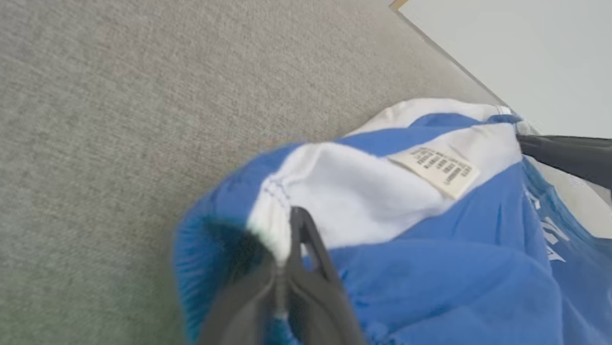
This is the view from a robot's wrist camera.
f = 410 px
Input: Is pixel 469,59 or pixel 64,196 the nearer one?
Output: Pixel 64,196
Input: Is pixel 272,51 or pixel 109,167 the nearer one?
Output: Pixel 109,167
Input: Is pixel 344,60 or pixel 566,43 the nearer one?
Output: Pixel 344,60
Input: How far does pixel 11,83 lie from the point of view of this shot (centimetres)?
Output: 9.8 cm
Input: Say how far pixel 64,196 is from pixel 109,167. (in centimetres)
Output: 1.5 cm
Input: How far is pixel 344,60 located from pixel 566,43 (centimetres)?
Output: 111.9 cm
